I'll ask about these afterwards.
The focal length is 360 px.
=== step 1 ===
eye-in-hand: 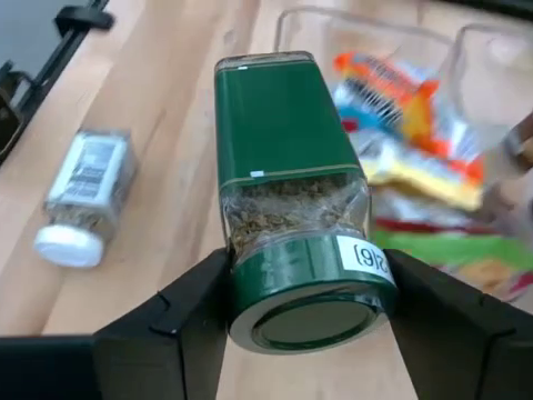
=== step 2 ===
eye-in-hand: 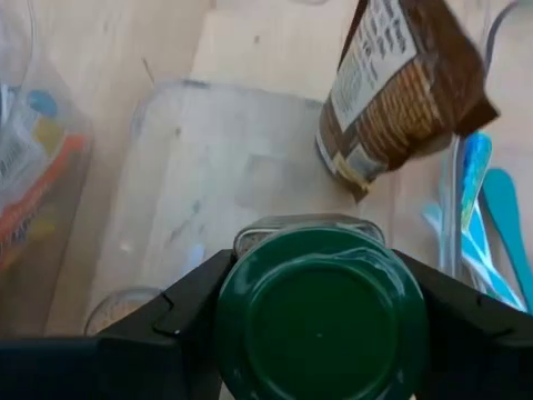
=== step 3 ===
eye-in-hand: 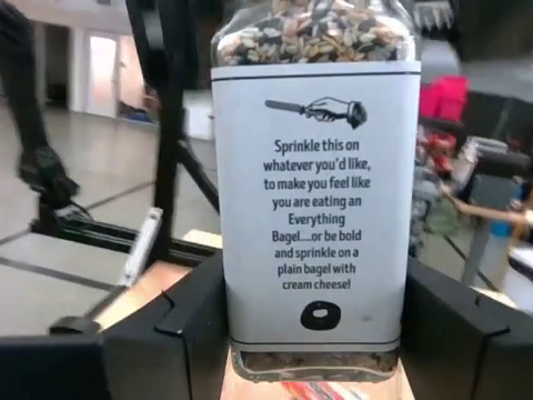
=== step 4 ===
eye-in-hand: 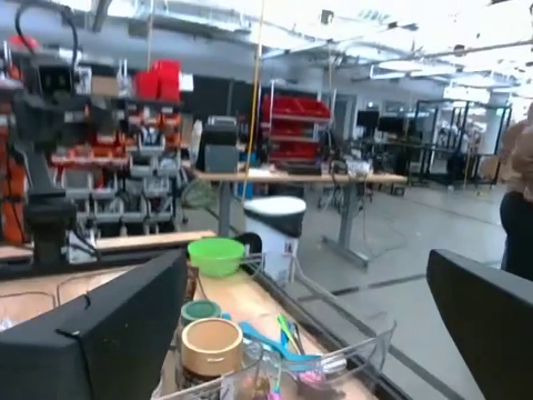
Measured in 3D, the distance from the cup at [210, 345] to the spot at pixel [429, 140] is 580.9 cm.
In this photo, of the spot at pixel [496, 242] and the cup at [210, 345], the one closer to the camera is the cup at [210, 345].
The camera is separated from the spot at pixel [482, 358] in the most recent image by 8.2 cm.
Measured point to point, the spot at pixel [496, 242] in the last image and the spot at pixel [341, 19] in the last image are 333.3 cm apart.
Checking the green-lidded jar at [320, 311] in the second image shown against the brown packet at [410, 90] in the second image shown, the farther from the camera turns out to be the brown packet.
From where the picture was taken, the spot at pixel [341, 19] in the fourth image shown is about 470.7 cm away.
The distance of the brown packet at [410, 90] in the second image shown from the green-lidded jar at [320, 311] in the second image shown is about 8.2 cm.
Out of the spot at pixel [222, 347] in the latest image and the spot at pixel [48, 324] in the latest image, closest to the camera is the spot at pixel [48, 324] in the latest image.
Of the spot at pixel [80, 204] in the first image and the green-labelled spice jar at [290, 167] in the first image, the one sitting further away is the spot at pixel [80, 204] in the first image.
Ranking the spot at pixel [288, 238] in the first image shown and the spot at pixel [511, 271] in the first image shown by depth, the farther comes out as the spot at pixel [511, 271] in the first image shown.
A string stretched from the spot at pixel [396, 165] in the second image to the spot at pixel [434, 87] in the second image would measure 4.5 cm.
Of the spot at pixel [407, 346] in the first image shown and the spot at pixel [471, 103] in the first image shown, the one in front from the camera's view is the spot at pixel [407, 346] in the first image shown.
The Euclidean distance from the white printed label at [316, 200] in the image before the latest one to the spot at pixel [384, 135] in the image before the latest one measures 1.9 cm.
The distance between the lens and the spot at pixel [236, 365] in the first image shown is 25.8 cm.
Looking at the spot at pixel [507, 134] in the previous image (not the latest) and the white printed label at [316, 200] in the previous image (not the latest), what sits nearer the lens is the white printed label at [316, 200] in the previous image (not the latest).
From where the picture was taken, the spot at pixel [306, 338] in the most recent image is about 54.1 cm away.
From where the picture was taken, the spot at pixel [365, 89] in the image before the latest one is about 7.0 cm away.
